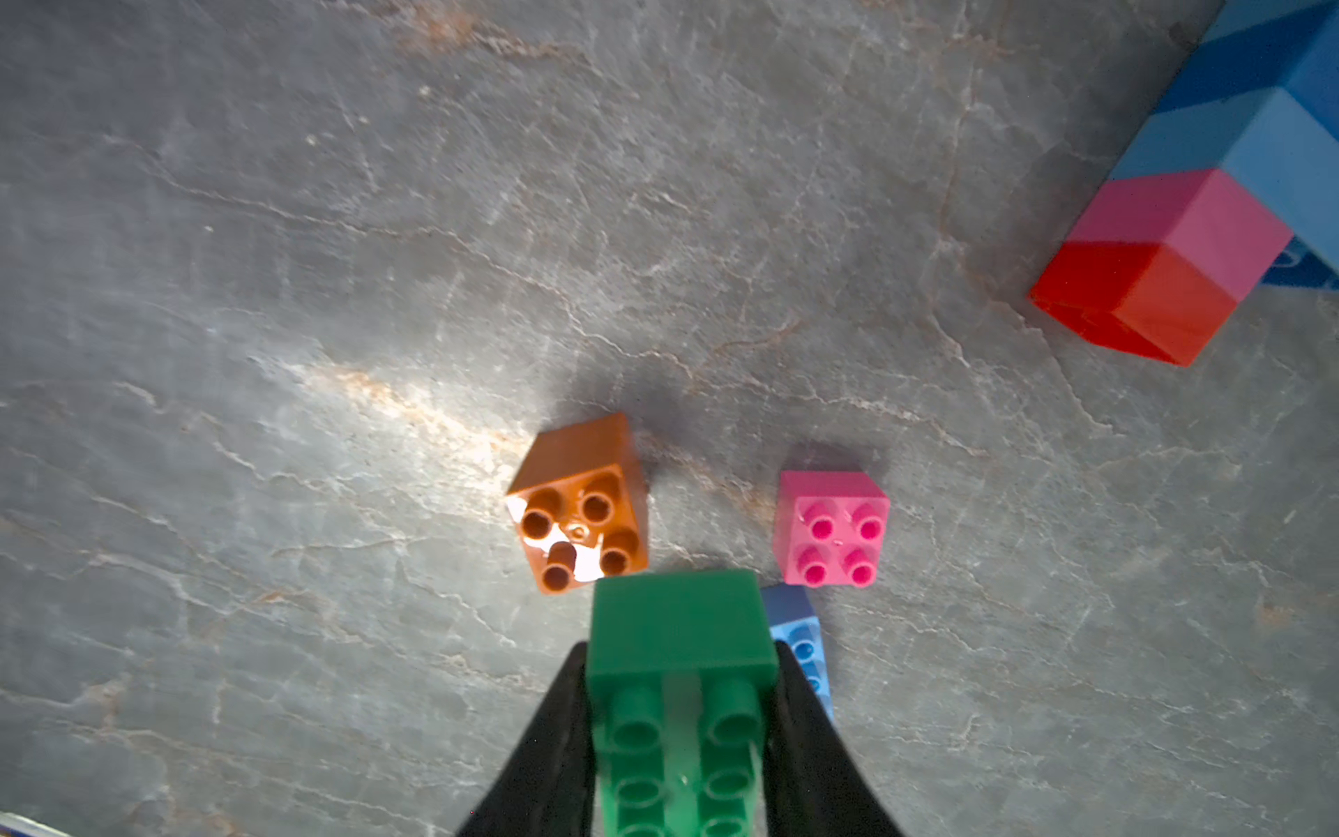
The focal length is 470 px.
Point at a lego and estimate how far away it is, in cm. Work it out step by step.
Pixel: (681, 664)
Endpoints: (591, 703), (766, 703)
Apparent size = 766 - 591 = 175 px
Physical size: about 3.0 cm
Depth = focal length * physical size / apparent size = 470 * 3.0 / 175 = 8.1 cm
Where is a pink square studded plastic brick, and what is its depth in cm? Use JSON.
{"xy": [830, 503], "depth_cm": 15.2}
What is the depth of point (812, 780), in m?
0.064
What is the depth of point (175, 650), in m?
0.174
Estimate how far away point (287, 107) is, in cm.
12.5
